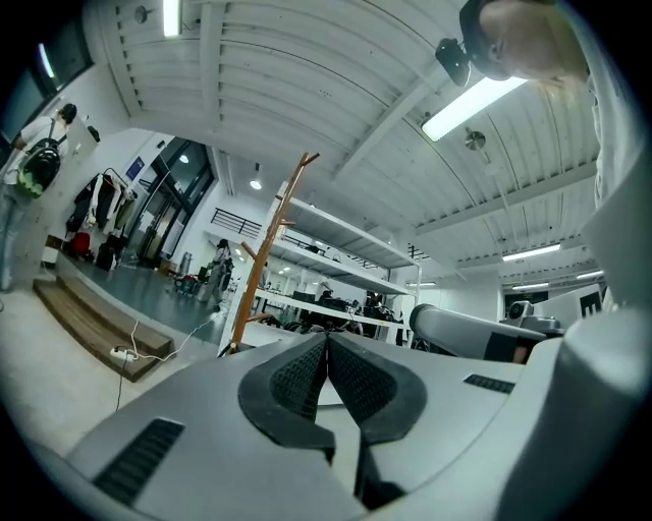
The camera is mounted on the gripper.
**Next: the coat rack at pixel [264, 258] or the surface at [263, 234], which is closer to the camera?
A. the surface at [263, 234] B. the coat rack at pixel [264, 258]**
B.

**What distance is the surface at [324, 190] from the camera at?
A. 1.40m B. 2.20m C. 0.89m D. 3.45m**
B.

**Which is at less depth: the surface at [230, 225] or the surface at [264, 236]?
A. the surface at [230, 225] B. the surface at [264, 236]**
B.

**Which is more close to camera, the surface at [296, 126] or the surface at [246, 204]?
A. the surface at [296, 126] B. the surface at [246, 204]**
A.

